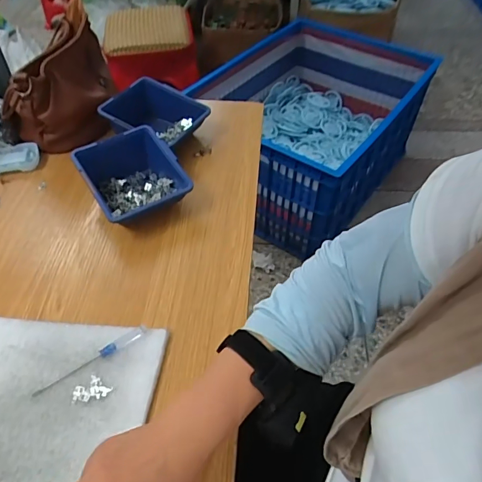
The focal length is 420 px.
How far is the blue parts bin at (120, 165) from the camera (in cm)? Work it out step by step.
Opposite edges: (91, 191), (174, 154)
True size across the view ≈ 12.9 cm
Apparent size = √((174 - 91)² + (191 - 154)²) = 91 px
Depth = focal length · true size / apparent size = 420 · 12.9 / 91 = 59.5 cm
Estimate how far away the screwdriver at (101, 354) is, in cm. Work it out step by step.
Opposite edges: (32, 397), (144, 328)
True size across the view ≈ 14.0 cm
Apparent size = √((144 - 32)² + (397 - 328)²) = 132 px
Depth = focal length · true size / apparent size = 420 · 14.0 / 132 = 44.5 cm
